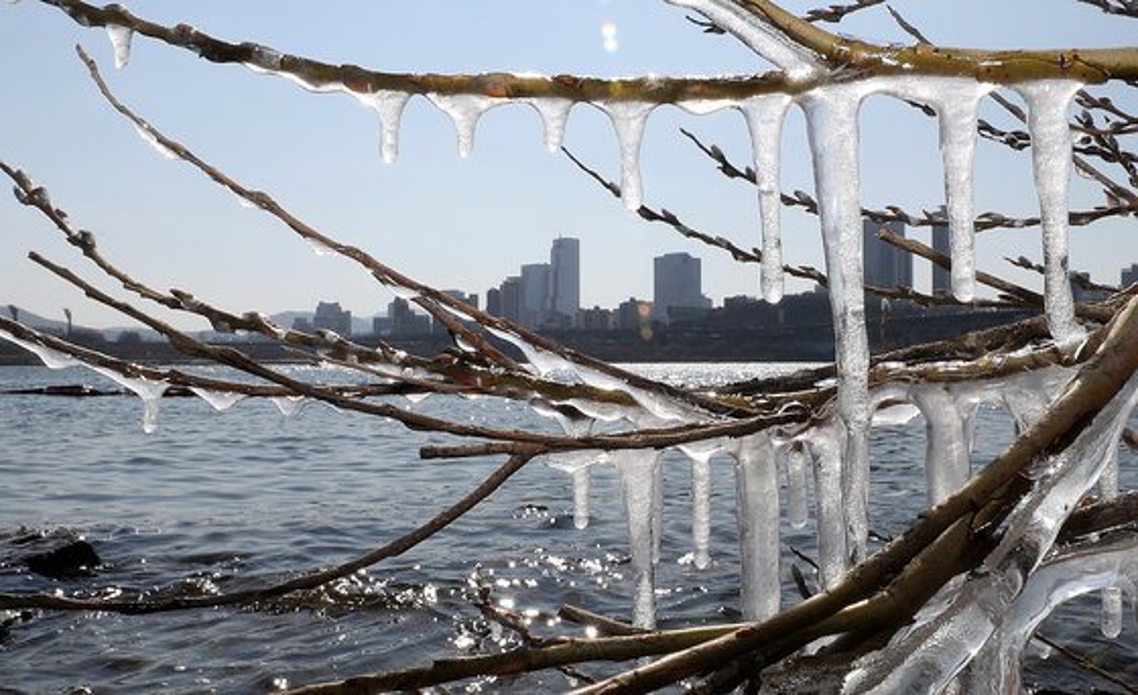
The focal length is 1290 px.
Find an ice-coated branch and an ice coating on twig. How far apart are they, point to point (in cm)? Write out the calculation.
Ice-coated branch: pixel (411, 285), depth ≈ 80.3 cm
Ice coating on twig: pixel (844, 285), depth ≈ 76.8 cm
Gap in the image plane ≈ 26.2 cm
Depth gap = 80.3 - 76.8 = 3.5 cm
Distance = √(gap in the image plane² + depth gap²) = √(26.2² + 3.5²) = 26.4 cm
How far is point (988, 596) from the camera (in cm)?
63.4
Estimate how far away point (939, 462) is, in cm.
91.7
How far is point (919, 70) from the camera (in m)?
0.683
